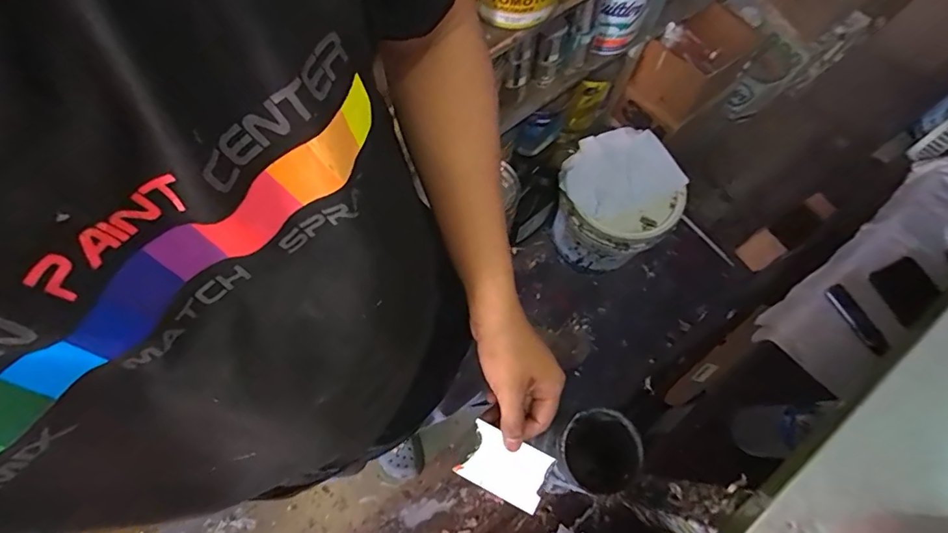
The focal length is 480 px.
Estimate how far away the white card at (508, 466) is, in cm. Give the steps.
Opposite edges: (454, 467), (535, 510)
True span ≈ 8.2 cm
Span in pixels = √((535 - 454)² + (510 - 467)²) = 92 px
Depth = focal length · true span / span in pixels = 480 · 8.2 / 92 = 42.8 cm
